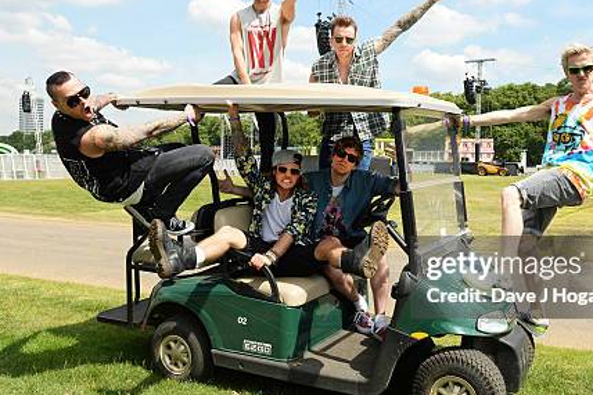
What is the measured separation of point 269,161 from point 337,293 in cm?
122

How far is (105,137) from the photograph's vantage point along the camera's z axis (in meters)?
3.74

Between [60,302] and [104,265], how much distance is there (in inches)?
92.4

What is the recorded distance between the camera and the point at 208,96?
382cm

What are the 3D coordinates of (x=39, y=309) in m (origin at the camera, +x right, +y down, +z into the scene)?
(-2.45, 1.07, 6.12)

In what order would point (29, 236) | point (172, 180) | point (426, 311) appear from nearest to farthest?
1. point (426, 311)
2. point (172, 180)
3. point (29, 236)

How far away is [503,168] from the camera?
1750 inches

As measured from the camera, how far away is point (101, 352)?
4.85 meters

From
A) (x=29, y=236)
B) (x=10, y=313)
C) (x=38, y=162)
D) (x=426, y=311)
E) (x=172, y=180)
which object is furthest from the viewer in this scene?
(x=38, y=162)

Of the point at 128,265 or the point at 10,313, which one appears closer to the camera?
the point at 128,265

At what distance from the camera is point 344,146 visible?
4.07 metres

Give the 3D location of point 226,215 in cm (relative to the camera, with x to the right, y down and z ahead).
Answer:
(-51, 13, 457)

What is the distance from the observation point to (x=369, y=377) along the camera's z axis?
3.48 m

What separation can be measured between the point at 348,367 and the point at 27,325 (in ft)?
10.8

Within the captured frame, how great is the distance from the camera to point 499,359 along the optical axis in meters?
3.35

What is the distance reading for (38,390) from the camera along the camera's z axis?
13.5ft

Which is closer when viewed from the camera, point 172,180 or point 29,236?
point 172,180

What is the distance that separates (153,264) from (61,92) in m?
1.34

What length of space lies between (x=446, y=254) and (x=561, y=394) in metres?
1.17

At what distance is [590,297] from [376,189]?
13.3ft

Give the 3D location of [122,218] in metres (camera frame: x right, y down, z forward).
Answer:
(-4.04, 0.48, 14.75)

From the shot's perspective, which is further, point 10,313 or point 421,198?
point 10,313

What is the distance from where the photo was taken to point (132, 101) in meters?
4.09
